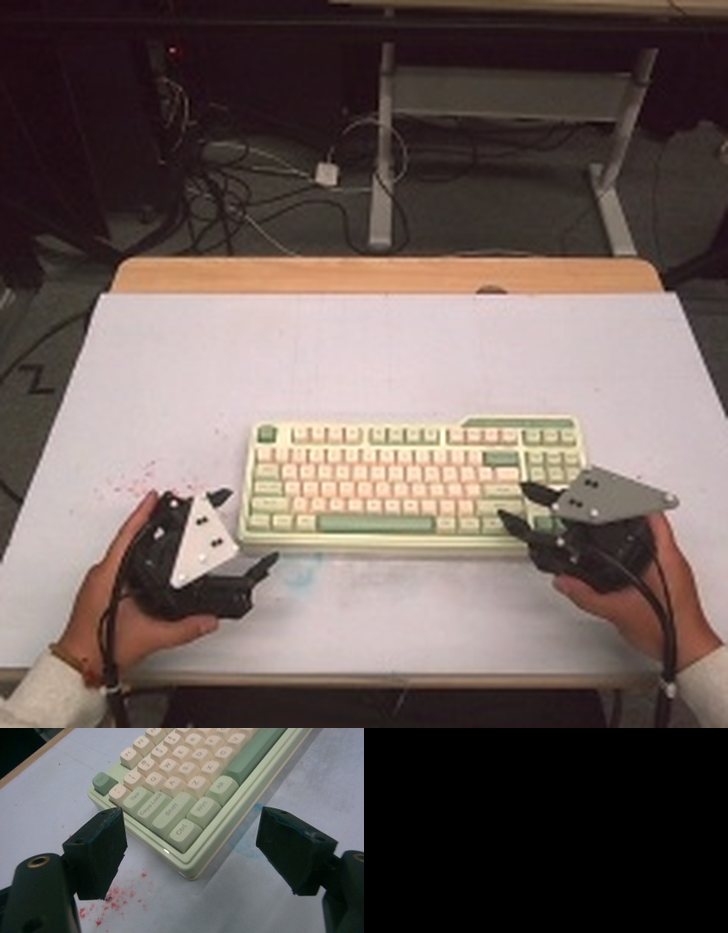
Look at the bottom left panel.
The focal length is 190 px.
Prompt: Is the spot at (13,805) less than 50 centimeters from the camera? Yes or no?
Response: yes

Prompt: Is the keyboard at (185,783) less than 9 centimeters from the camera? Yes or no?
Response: no

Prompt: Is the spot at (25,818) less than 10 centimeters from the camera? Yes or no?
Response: no

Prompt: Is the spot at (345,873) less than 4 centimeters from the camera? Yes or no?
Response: no

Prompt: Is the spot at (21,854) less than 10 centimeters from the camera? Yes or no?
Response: no

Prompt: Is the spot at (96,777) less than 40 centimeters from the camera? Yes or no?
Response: yes

